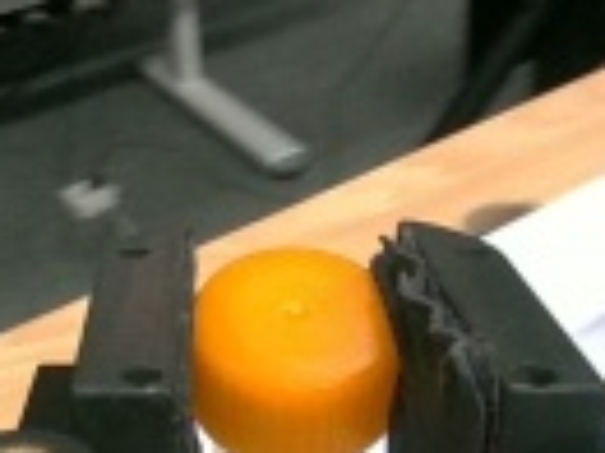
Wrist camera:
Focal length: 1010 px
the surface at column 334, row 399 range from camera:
0.082 m
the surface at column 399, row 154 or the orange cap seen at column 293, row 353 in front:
the orange cap seen at column 293, row 353
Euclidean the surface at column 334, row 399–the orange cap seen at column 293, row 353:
0.005 m
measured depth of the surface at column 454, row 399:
0.078 m
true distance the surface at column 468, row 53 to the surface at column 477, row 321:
1.596 m
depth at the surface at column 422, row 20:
2.197 m
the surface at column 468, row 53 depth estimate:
1.633 m
